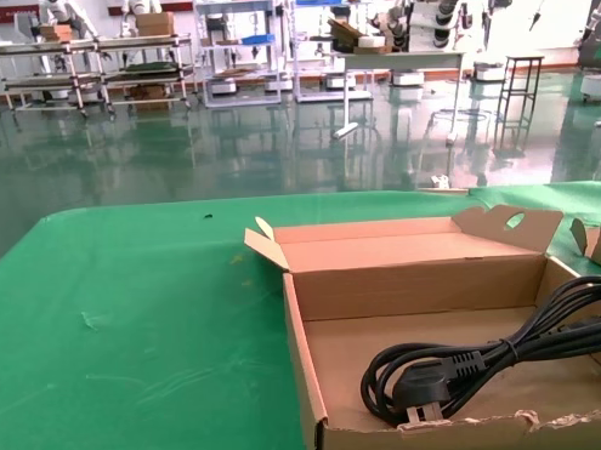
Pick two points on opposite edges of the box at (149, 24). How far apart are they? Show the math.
True size ≈ 33.5 cm
Endpoints: (136, 24), (173, 24)
Size in pixels = 173 − 136 = 37 px
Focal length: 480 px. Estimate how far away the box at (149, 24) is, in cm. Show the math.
Depth = focal length × true size ÷ size in pixels = 480 × 33.5 ÷ 37 = 434.6 cm
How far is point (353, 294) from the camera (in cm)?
44.7
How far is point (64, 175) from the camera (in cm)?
328.8
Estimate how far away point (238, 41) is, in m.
4.43
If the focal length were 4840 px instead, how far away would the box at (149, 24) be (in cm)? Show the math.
Depth = focal length × true size ÷ size in pixels = 4840 × 33.5 ÷ 37 = 4382.2 cm
